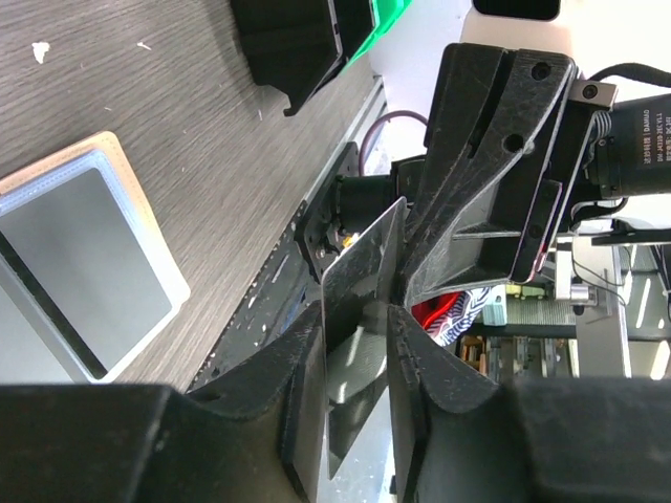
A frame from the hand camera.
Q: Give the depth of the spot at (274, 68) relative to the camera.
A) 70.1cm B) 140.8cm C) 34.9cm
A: C
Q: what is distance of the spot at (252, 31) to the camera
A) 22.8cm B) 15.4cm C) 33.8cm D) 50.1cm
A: C
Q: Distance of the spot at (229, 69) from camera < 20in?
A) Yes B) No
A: A
